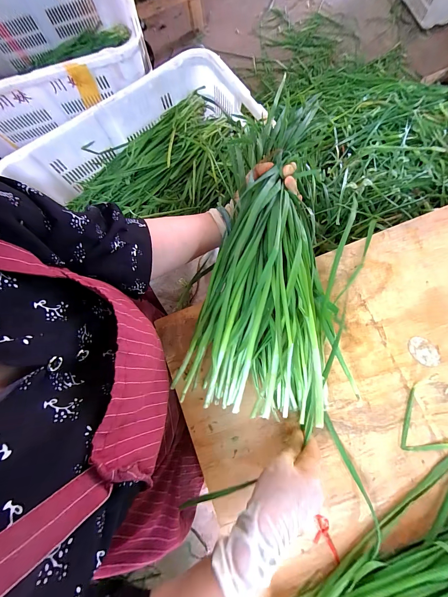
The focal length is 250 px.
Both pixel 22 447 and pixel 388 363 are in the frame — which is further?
pixel 388 363

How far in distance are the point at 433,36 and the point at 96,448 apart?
74.85 inches

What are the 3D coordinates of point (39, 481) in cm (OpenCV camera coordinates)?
(-11.4, 11.3, 15.5)

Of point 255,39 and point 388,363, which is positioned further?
point 255,39

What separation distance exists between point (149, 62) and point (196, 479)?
3.581ft

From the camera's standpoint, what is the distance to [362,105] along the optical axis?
78.2 cm

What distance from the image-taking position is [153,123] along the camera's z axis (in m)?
0.759

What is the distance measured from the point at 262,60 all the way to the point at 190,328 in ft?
4.489

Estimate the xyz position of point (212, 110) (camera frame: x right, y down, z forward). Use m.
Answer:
(-0.036, -0.585, 0.780)

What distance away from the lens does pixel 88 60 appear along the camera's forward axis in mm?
683

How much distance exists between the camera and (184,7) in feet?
3.431

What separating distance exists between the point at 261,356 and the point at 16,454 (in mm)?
264

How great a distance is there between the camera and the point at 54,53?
3.113 ft

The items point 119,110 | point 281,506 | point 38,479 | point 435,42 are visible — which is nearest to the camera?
point 38,479

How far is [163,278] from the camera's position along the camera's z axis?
450 millimetres

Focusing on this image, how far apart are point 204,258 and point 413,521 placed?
0.469m

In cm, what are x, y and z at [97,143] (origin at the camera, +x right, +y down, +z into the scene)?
(-36.1, -44.2, 71.5)

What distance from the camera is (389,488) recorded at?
0.326 m

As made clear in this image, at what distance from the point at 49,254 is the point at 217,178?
595 mm

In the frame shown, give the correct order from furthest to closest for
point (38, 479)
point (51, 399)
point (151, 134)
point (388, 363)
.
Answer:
point (151, 134), point (388, 363), point (51, 399), point (38, 479)

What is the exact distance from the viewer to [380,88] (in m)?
0.821

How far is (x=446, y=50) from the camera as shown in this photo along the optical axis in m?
1.097

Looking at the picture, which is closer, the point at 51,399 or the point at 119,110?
the point at 51,399
